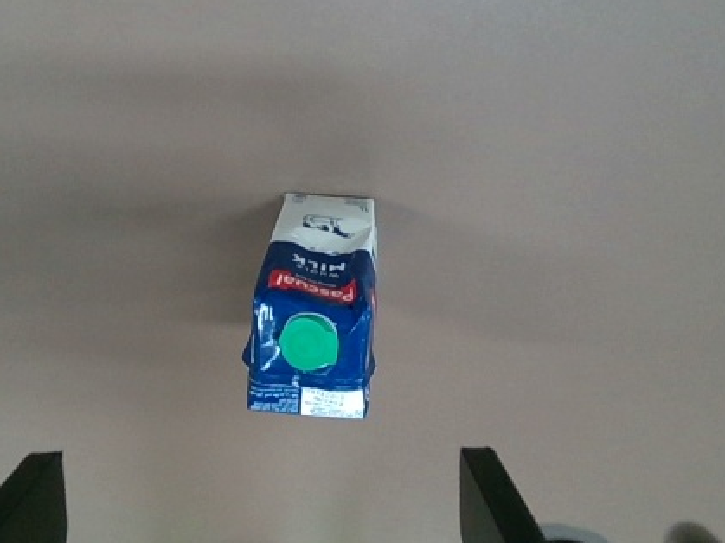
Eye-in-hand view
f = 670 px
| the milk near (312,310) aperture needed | 71mm |
